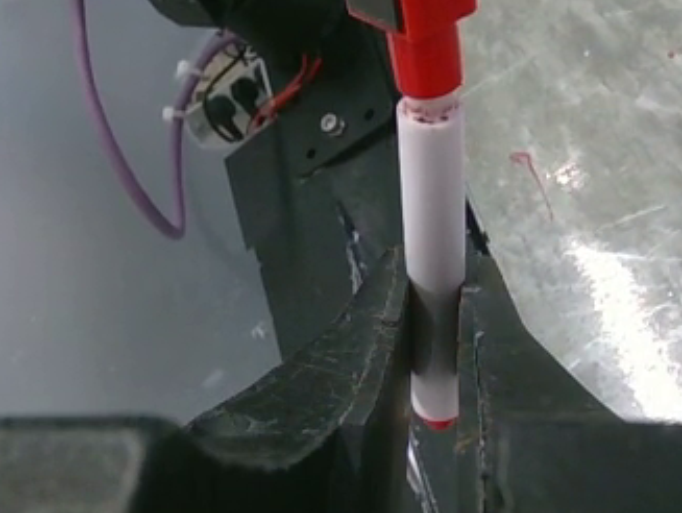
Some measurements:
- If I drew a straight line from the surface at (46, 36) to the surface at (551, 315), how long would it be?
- 48.8 cm
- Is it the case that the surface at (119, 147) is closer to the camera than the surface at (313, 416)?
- no
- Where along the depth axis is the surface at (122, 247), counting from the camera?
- 53.3 cm
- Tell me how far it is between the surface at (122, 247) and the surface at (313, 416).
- 47.2 cm
